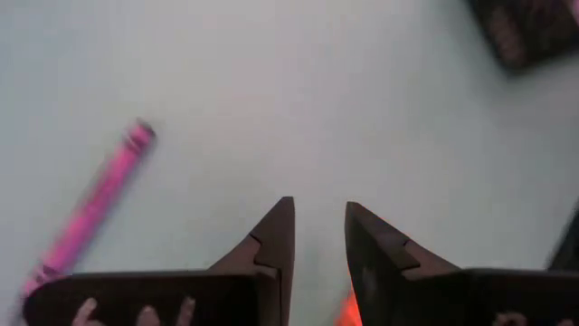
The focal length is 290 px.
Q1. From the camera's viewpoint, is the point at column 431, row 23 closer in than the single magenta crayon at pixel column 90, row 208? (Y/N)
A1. N.

